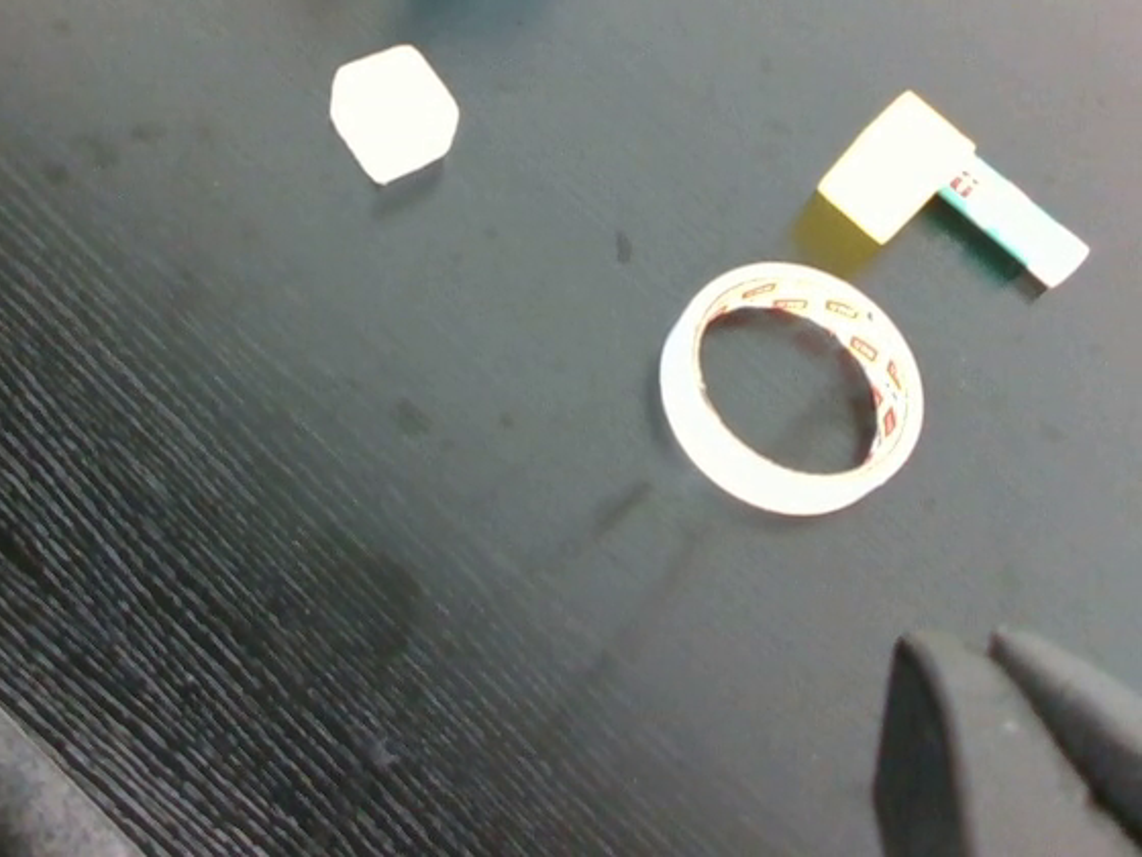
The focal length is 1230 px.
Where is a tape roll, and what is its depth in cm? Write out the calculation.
Location: (800, 290)
Endpoints: (696, 296), (882, 482)
Span in pixels = √((882 − 696)² + (482 − 296)²) = 263 px
Real span ≈ 9.6 cm
Distance = focal length × real span ÷ span in pixels = 1230 × 9.6 ÷ 263 = 44.9 cm
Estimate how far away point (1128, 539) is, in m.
0.490
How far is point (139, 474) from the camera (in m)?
0.413
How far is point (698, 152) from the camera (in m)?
0.523
